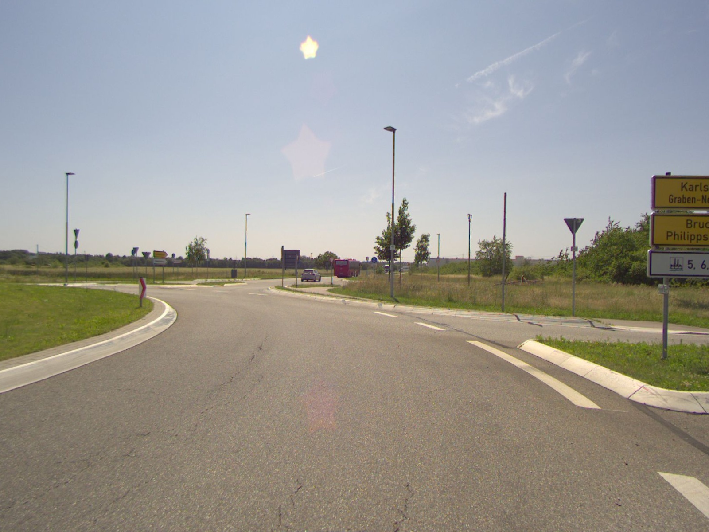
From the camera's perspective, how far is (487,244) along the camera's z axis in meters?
78.3

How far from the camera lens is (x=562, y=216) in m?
14.4

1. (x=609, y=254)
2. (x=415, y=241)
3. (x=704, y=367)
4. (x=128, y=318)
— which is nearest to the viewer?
(x=704, y=367)

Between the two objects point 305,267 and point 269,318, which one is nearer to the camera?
point 269,318

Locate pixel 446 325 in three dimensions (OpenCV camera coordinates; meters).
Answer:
(2.33, 1.46, 11.35)

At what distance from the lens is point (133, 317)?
346 inches

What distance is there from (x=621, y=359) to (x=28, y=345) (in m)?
8.55

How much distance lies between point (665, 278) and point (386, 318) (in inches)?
258

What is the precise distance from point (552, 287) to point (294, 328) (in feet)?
68.0

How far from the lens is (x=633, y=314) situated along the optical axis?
1670cm

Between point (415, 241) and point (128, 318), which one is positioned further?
point (415, 241)

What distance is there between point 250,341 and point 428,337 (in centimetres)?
365

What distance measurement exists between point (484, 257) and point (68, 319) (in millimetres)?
76694

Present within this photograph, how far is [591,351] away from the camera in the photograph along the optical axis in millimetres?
6980

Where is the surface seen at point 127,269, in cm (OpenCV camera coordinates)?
(-3148, 43, 5886)

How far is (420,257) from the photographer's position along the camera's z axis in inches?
2330

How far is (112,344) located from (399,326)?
637 centimetres

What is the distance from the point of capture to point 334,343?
26.1 feet

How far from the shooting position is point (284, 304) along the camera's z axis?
15074 millimetres

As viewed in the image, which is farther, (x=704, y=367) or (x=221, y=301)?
(x=221, y=301)

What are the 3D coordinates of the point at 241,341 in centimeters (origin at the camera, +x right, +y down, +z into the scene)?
(-209, 133, 792)

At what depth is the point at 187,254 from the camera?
5634 centimetres

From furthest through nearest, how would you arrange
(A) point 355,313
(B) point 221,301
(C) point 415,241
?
(C) point 415,241, (B) point 221,301, (A) point 355,313
